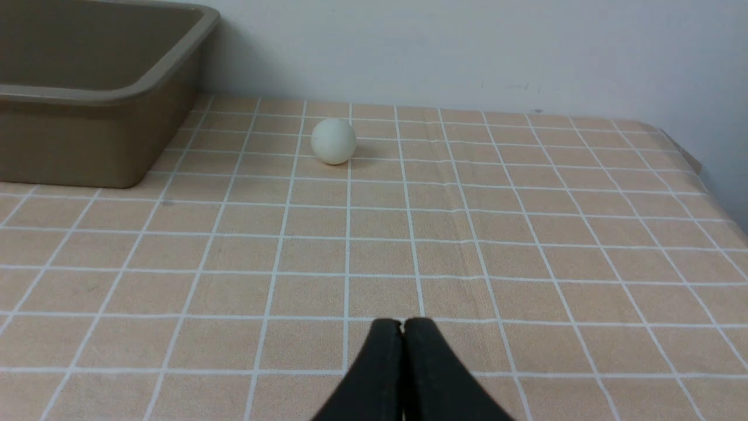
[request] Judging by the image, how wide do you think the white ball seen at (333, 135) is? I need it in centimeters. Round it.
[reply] It's about 4 centimeters across.
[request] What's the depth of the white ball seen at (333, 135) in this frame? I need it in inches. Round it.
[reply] The camera is 18 inches from the white ball seen at (333, 135).
